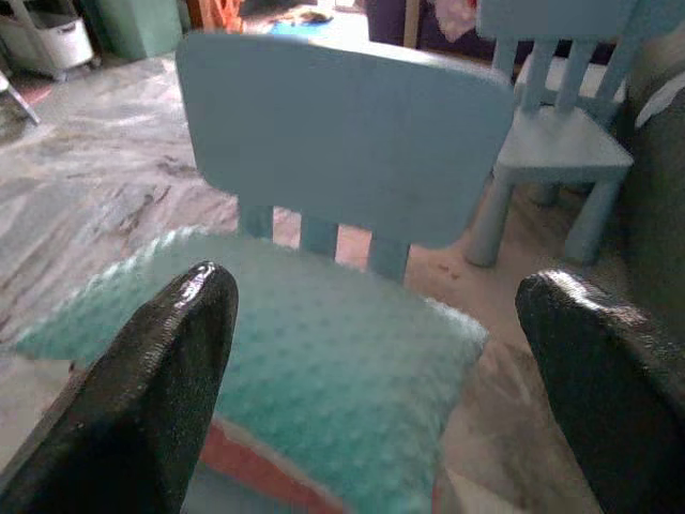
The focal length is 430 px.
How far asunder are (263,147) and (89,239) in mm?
985

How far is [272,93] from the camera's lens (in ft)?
1.560

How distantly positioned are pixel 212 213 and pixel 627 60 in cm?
122.9

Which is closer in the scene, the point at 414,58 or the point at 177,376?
the point at 177,376

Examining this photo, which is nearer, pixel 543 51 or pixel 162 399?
pixel 162 399

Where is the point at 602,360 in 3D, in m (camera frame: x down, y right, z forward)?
(0.018, 0.044, 0.073)

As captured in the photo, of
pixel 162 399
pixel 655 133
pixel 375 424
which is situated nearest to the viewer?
pixel 162 399

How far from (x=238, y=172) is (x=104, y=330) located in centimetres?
24.1

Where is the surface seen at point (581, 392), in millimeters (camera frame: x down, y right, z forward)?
(26, 44, 80)

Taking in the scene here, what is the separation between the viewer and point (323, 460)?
325 millimetres

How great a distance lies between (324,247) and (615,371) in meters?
0.485

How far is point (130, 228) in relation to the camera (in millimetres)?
1294

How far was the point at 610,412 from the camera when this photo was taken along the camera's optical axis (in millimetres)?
72

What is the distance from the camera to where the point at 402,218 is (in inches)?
19.32

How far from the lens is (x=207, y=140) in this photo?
54.2 centimetres

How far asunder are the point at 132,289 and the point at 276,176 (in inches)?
8.13

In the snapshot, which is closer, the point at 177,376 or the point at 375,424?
the point at 177,376

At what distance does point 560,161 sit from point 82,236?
129.5 centimetres

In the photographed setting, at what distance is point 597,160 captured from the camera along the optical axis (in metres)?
0.986

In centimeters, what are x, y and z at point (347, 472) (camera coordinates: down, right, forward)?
(16.2, 0.4, 32.0)

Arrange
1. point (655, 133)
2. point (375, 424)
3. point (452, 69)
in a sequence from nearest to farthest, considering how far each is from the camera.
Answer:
point (375, 424), point (452, 69), point (655, 133)

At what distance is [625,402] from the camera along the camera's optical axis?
0.223 ft

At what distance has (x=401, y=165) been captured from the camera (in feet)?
1.510
